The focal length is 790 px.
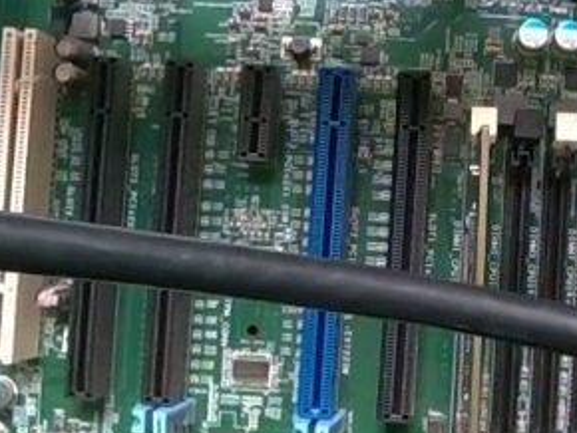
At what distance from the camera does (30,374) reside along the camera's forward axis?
223 millimetres

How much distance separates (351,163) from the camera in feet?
0.69

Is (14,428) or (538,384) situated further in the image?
(14,428)

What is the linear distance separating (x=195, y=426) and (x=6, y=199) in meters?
0.08

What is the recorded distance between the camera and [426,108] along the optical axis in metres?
0.20

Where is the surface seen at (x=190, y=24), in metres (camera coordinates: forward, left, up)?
(0.221, 0.026, 0.053)

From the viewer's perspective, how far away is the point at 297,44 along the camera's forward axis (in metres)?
0.21

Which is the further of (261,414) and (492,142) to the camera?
(261,414)

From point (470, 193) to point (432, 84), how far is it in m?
0.03

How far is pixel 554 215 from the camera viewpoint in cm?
19.9

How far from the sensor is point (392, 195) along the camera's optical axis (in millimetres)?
205

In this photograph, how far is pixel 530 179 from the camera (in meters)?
0.20

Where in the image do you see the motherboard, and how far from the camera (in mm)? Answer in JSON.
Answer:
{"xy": [271, 402], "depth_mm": 211}

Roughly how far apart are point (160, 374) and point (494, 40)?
0.12 m

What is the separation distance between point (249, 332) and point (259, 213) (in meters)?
0.03

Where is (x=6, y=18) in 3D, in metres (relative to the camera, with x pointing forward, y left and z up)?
(0.229, 0.076, 0.055)

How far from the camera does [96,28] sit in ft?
0.73
